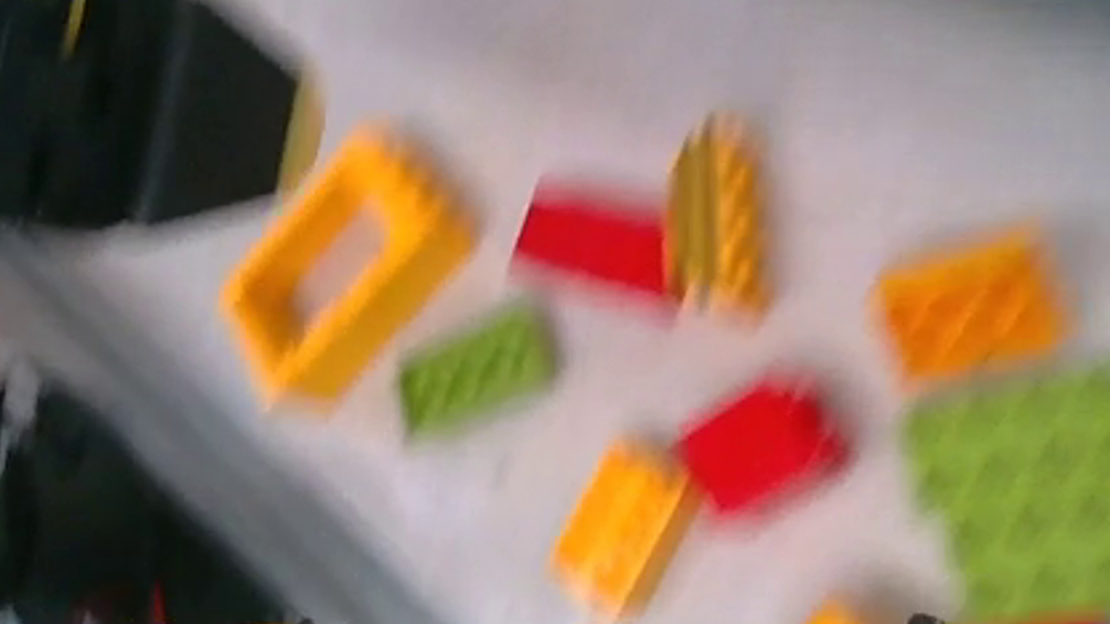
What is the distance between the camera and the orange lego at [967, 308]?
Answer: 0.298 meters
Is the orange lego at [967, 308] more than 0.021 meters in width?
Answer: yep
